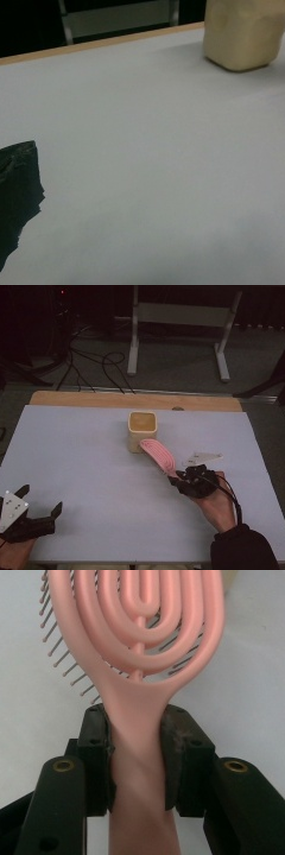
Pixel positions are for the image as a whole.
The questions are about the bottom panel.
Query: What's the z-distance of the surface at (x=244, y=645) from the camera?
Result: 22.0 cm
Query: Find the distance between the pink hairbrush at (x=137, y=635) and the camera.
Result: 8.6 cm
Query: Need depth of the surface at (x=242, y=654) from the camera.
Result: 21.5 cm
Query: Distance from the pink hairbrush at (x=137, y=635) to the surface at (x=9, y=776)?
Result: 12.7 cm
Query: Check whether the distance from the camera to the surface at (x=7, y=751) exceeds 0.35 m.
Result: no
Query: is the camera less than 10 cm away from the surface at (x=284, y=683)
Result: no
